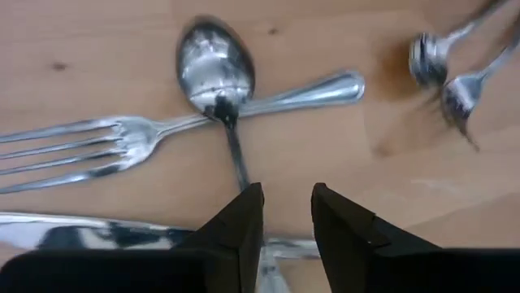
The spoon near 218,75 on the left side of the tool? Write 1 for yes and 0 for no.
1
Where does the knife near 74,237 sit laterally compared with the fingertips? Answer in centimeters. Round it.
10 cm left
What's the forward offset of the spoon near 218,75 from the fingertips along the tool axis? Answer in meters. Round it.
~0.04 m
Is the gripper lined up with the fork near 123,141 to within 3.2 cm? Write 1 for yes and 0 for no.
0
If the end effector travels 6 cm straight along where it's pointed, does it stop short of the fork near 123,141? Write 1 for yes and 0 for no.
0
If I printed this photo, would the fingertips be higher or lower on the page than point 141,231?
higher
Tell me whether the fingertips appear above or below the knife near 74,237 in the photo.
above
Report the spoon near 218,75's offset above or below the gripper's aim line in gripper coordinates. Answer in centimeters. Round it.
4 cm up
